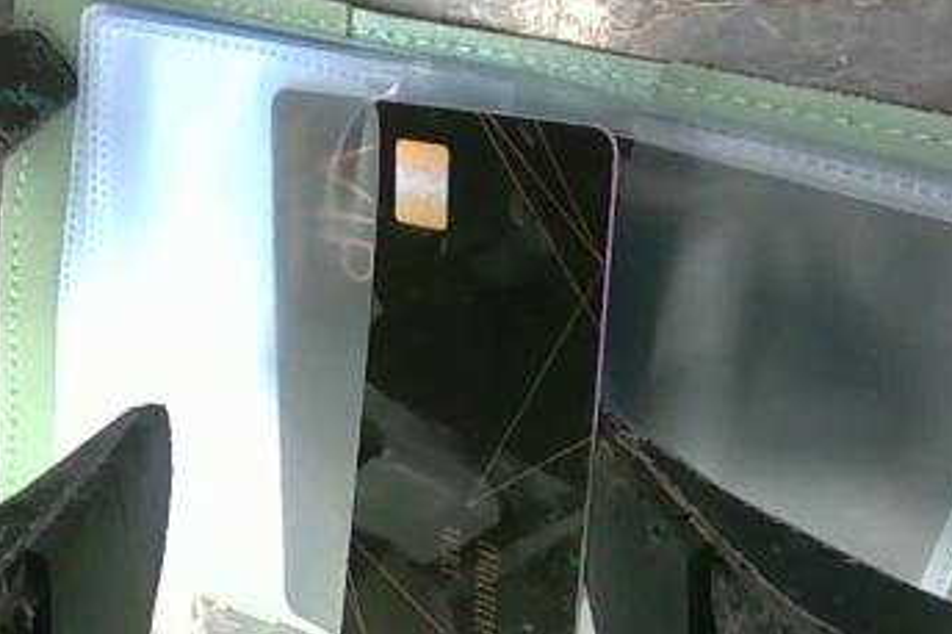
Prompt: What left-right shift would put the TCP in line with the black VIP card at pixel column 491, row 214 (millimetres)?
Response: right by 15

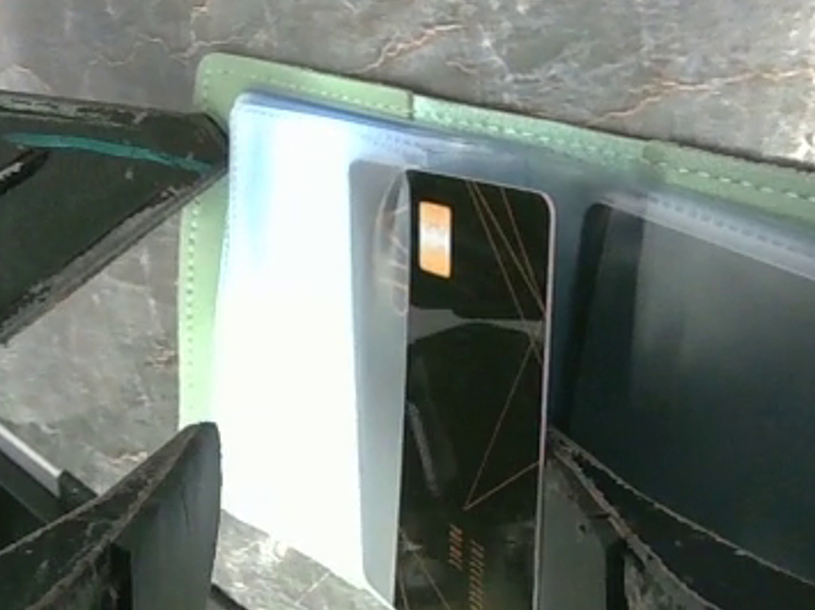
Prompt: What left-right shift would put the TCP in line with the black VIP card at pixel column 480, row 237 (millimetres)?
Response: right by 17

